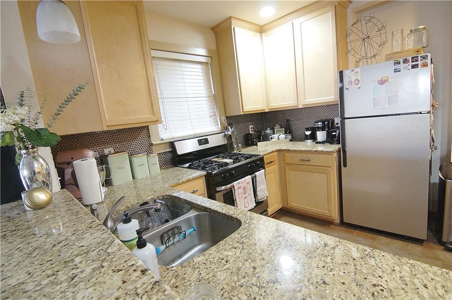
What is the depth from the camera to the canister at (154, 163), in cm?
195.0
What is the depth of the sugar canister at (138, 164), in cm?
186.3
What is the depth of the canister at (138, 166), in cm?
186.3
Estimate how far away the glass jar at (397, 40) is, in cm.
182.0
